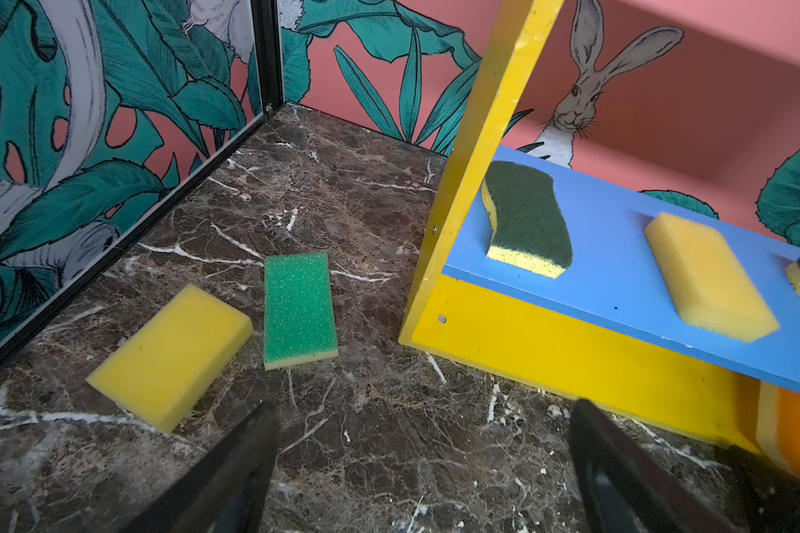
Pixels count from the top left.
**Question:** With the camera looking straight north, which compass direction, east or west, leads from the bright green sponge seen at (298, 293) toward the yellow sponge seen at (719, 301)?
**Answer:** east

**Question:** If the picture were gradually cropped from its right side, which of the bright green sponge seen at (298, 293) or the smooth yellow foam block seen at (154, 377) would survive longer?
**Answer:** the smooth yellow foam block

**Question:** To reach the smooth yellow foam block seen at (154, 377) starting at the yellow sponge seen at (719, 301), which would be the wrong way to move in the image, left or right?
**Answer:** right

